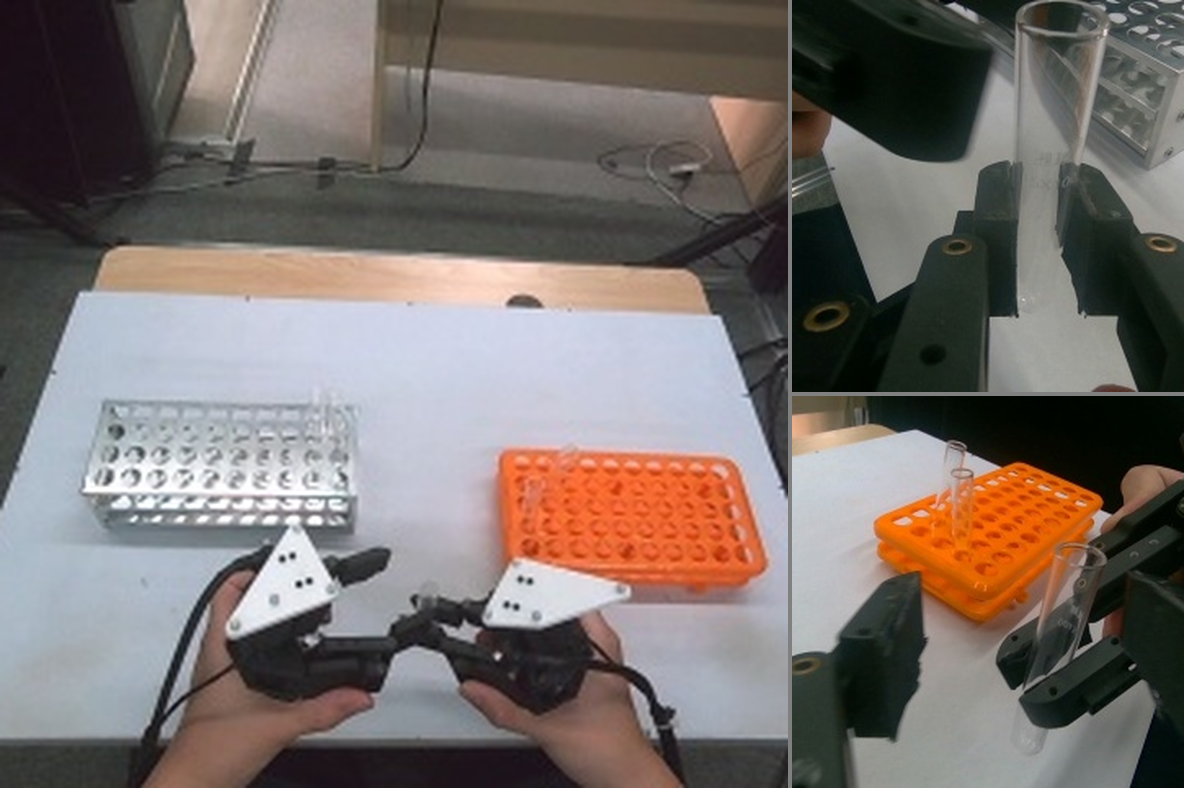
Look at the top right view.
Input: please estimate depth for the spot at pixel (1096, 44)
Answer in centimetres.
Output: The depth is 6.3 centimetres.
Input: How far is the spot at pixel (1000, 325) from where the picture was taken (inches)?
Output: 7.2 inches, roughly.
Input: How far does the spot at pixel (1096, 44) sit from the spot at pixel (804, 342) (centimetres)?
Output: roughly 6.9 centimetres
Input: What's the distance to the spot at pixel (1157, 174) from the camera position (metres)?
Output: It's 0.229 metres away.
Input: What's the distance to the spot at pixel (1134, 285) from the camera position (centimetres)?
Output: 6.8 centimetres or so.
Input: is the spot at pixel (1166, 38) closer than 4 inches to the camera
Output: No.
